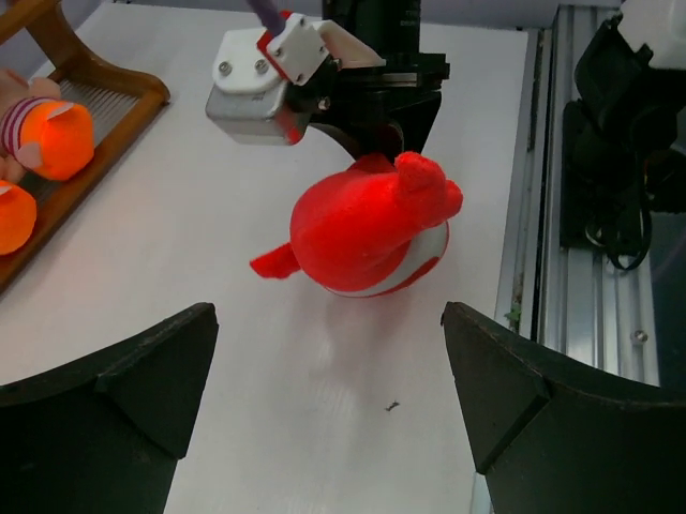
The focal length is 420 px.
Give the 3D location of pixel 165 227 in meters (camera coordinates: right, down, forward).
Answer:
(-0.198, -0.039, 0.458)

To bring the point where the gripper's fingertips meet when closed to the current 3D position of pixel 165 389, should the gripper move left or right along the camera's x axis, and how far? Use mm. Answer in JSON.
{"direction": "left", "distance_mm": 41}

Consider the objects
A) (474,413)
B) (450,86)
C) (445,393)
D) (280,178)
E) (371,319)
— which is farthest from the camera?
(450,86)

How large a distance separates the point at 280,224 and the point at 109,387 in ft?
1.217

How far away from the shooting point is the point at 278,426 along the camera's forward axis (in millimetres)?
343

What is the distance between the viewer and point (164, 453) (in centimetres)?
10.7

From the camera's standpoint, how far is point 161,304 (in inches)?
16.13

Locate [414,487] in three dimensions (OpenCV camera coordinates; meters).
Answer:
(0.051, 0.168, 0.312)

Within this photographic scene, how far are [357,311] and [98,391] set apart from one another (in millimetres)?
315

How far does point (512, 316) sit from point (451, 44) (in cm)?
40.3

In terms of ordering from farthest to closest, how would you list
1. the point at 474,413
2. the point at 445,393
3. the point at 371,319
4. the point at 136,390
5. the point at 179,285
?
1. the point at 179,285
2. the point at 371,319
3. the point at 445,393
4. the point at 474,413
5. the point at 136,390

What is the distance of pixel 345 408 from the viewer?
345 mm

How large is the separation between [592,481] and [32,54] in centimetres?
77.7

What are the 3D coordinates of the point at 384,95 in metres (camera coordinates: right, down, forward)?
(0.019, -0.084, 0.210)

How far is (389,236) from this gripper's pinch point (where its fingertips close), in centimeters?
4.8

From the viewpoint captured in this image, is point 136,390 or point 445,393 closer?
point 136,390

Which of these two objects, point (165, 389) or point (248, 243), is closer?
point (165, 389)

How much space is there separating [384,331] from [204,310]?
0.256 meters

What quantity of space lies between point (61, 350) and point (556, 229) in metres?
0.492

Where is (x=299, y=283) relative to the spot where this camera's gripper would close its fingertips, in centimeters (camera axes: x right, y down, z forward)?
(-3.9, 0.3, 25.8)

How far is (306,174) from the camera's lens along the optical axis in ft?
1.572

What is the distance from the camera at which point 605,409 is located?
0.189 ft

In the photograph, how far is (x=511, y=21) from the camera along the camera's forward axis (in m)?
0.607

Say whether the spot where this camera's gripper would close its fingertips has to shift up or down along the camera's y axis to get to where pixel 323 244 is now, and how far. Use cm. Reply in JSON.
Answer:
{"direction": "up", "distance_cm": 2.5}

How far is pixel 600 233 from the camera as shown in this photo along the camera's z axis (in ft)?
1.299

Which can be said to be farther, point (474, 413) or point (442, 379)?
point (442, 379)

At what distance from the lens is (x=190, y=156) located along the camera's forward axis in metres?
0.510
